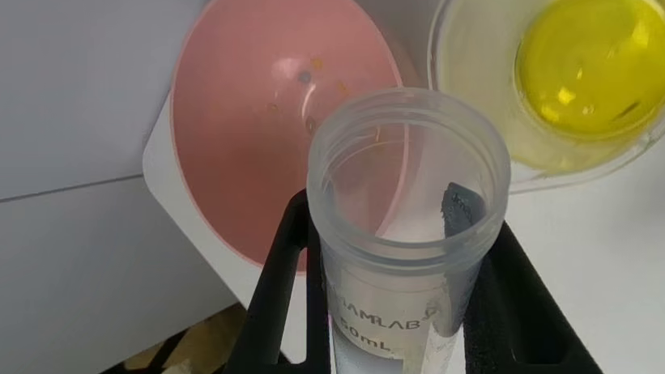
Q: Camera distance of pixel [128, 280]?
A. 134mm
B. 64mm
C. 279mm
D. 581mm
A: D. 581mm
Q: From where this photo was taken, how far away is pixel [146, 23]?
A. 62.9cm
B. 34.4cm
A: B. 34.4cm
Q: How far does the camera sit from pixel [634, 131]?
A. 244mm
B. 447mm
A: A. 244mm
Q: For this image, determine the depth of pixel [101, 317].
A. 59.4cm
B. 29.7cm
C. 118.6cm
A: A. 59.4cm
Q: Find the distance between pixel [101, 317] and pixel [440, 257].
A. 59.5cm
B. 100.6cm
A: A. 59.5cm
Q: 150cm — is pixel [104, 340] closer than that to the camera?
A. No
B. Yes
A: B. Yes
